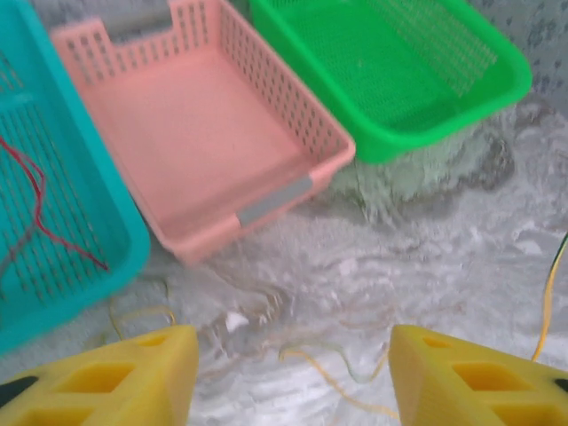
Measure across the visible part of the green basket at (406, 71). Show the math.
Actual span ≈ 27.4 cm
Edges: (305, 81), (531, 81)
Span in the image = 531 − 305 = 226 px
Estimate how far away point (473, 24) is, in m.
0.458
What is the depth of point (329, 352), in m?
0.339
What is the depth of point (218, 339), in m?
0.331
